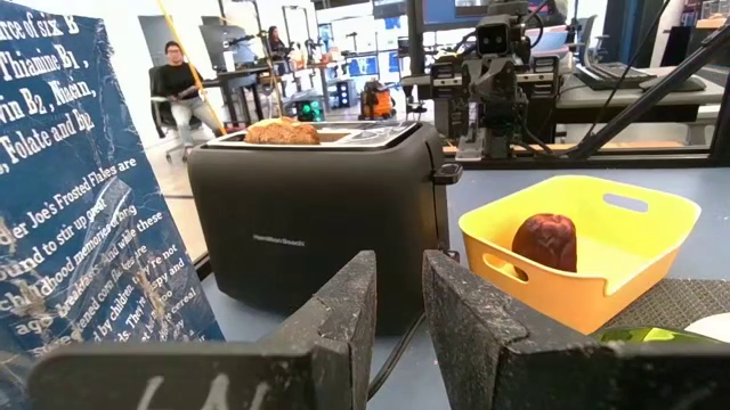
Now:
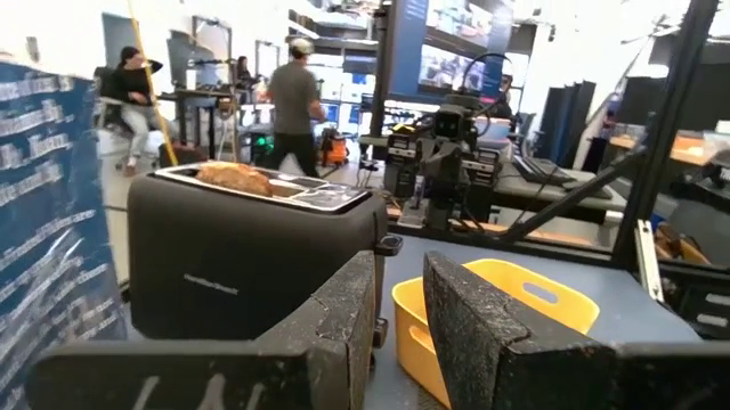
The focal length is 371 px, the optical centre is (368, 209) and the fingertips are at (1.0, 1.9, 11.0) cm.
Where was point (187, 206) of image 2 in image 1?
[241, 169]
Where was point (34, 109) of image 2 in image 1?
[47, 53]
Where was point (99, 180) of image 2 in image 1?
[133, 129]
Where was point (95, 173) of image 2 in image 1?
[127, 121]
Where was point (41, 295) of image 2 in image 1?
[103, 241]
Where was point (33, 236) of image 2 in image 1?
[81, 183]
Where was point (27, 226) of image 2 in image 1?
[71, 173]
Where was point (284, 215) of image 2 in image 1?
[335, 160]
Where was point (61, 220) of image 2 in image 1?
[105, 169]
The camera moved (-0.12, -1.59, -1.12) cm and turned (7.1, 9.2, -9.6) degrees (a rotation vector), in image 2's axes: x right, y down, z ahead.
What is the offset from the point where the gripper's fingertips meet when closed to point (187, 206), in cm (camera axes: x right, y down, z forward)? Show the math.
Same point in image 1: (241, 169)
Lens distortion: small
Without the rotation = (241, 169) rotated by (-7.1, -9.2, 9.6) degrees = (177, 187)
Disparity in y = 187 - 206 = -19 px
Pixels from centre = 187 - 209 = -22 px
Depth = (focal length × move down - pixels from centre × move ahead) / disparity = (371 × (-1.59) - (-22) × (-1.12)) / (-19) = (-589.89 - 24.64) / (-19) = -614.53 / (-19) = 32.3 cm
Right of the camera = (x - centre x) × depth / focal length = (187 - 368) × 32.3 / 371 = -15.8 cm
Down from the camera = (y - centre y) × depth / focal length = (206 - 209) × 32.3 / 371 = -0.3 cm
Offset = (right, down, depth) - fingertips = (-15.8, -0.3, 32.3) - (1.0, 1.9, 11.0) = (-16.8, -2.2, 21.3) cm
Between the fingers? no
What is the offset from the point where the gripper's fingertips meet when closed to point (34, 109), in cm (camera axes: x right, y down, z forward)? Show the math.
Same point in image 1: (47, 53)
Lens distortion: small
Without the rotation = (47, 53) rotated by (-7.1, -9.2, 9.6) degrees = (-18, 23)
Disparity in y = 23 - 109 = -86 px
Pixels from centre = 23 - 209 = -186 px
Depth = (focal length × move down - pixels from centre × move ahead) / disparity = (371 × (-1.59) - (-186) × (-1.12)) / (-86) = (-589.89 - 208.32) / (-86) = -798.21 / (-86) = 9.3 cm
Right of the camera = (x - centre x) × depth / focal length = (34 - 368) × 9.3 / 371 = -8.4 cm
Down from the camera = (y - centre y) × depth / focal length = (109 - 209) × 9.3 / 371 = -2.5 cm
Offset = (right, down, depth) - fingertips = (-8.4, -2.5, 9.3) - (1.0, 1.9, 11.0) = (-9.4, -4.4, -1.7) cm
Between the fingers? no
